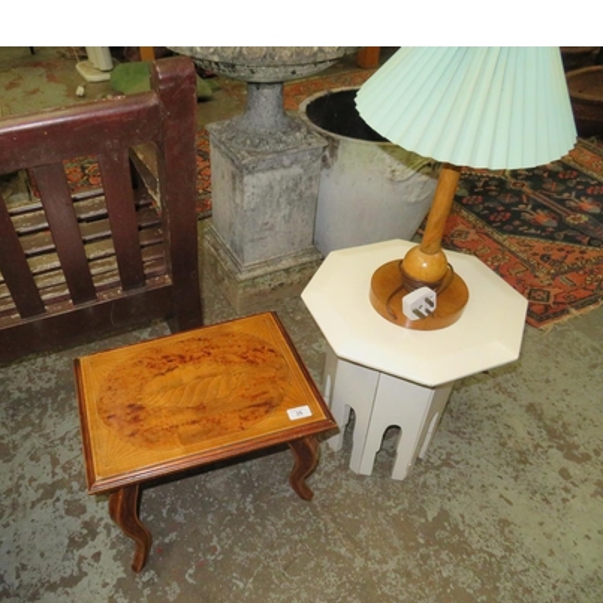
Question: Does the carved stone urn at (262,172) or the turned wood lamp base at (424,270) sit farther from the camera? Answer in a sentence.
Answer: Of the pair the carved stone urn at (262,172) and the turned wood lamp base at (424,270), the one farther out is the carved stone urn.

Question: What distance is the white table base at (382,413) from the camera at? A rough figure will do. Answer in a sentence.
Answer: The distance between the lens and the white table base at (382,413) is 123cm.

Question: Range to the small inlaid table at (195,409)? A rough figure will do. Answer in a sentence.
Answer: From the look of it, the small inlaid table at (195,409) is 110cm from the camera.

Question: Find which of the point at (491,129) and the octagonal painted table at (404,353) lies farther from the camera. Answer in a sentence.
Answer: Between the octagonal painted table at (404,353) and the point at (491,129), the one that lies farther from the camera is the octagonal painted table at (404,353).

Question: Compare the point at (469,364) with the point at (89,317): which one is closer to the camera? Answer in a sentence.
Answer: Between the point at (89,317) and the point at (469,364), the nearer to the camera turns out to be the point at (469,364).

Question: Tell me the distance between the camera and the point at (226,364). A rough figure will do. Answer in a sentence.
Answer: From where the picture was taken, the point at (226,364) is about 116cm away.

